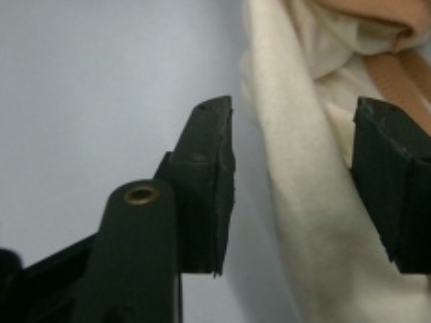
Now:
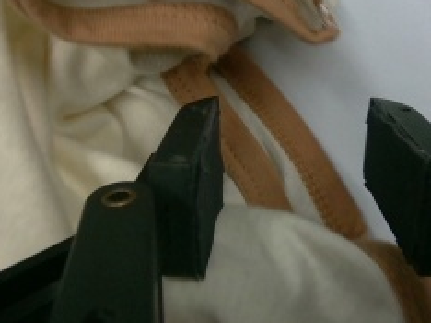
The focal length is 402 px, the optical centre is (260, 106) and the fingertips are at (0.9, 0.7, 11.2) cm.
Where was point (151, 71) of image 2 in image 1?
[365, 50]
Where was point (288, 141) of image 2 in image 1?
out of view
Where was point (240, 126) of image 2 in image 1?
[427, 114]
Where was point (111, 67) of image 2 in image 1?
[334, 45]
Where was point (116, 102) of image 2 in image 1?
[326, 80]
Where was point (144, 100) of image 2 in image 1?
[348, 81]
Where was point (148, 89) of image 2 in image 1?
[352, 71]
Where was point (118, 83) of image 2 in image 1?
[336, 61]
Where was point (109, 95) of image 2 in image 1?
[328, 70]
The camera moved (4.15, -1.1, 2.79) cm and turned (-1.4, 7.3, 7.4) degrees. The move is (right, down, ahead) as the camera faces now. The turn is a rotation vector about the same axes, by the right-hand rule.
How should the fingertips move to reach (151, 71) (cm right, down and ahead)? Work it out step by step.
Same point in image 1: (365, 50)
Lens distortion: small
With the camera's turn undone = (365, 50) rotated by (1.4, -7.3, -7.4) degrees = (304, 32)
Disparity in x = 304 - 151 = 153 px
Pixels from centre = 304 - 260 = 44 px
Depth = (focal length * move right - pixels from centre * move ahead) / disparity = (402 * 4.15 - 44 * 2.79) / 153 = (1668.3 - 122.76) / 153 = 1545.54 / 153 = 10.1 cm
Right of the camera = (x - centre x) * depth / focal length = (151 - 260) * 10.1 / 402 = -2.7 cm
Down from the camera = (y - centre y) * depth / focal length = (71 - 106) * 10.1 / 402 = -0.9 cm
From the fingertips = (right, down, depth) - fingertips = (-2.7, -0.9, 10.1) - (0.9, 0.7, 11.2) = (-3.6, -1.6, -1.1) cm
Would the fingertips close on that exact spot? maybe
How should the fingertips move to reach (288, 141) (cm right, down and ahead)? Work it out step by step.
Same point in image 1: out of view, so can't triangulate
Estimated depth ~ 10.7 cm
Right of the camera = (x - centre x) * depth / focal length = (288 - 260) * 10.7 / 402 = 0.7 cm
Down from the camera = (y - centre y) * depth / focal length = (141 - 106) * 10.7 / 402 = 0.9 cm
From the fingertips = (right, down, depth) - fingertips = (0.7, 0.9, 10.7) - (0.9, 0.7, 11.2) = (-0.2, 0.2, -0.5) cm
Would the fingertips close on that exact spot? yes
